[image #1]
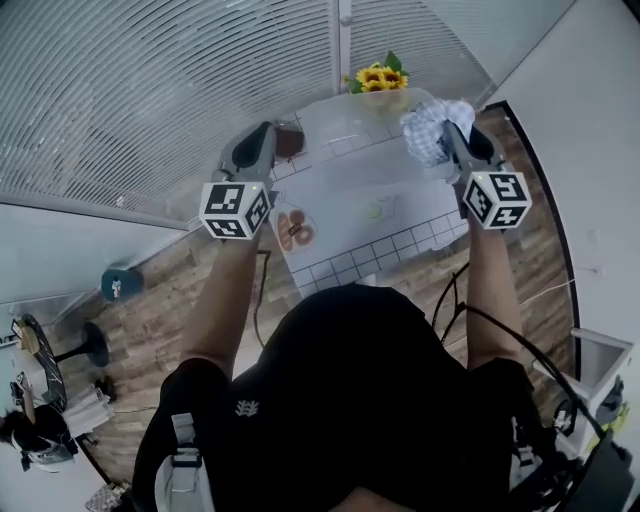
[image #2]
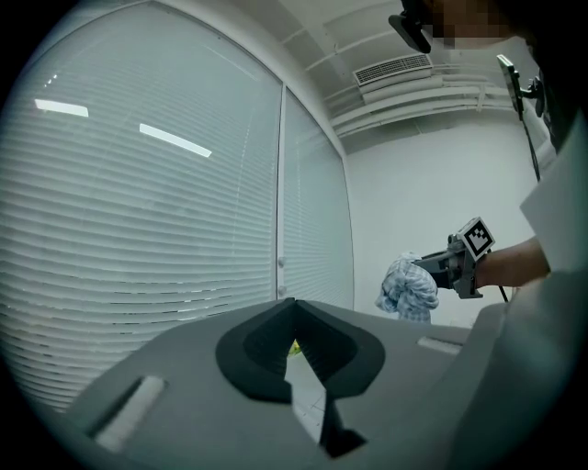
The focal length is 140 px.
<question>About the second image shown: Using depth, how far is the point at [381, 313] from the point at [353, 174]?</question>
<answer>Approximately 172cm.</answer>
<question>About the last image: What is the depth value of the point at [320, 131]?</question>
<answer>Approximately 111cm.</answer>
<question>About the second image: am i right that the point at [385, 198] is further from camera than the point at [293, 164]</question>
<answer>Yes.</answer>
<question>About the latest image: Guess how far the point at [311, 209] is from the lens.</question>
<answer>Approximately 78cm.</answer>
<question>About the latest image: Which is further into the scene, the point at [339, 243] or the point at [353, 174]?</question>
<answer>The point at [353, 174].</answer>
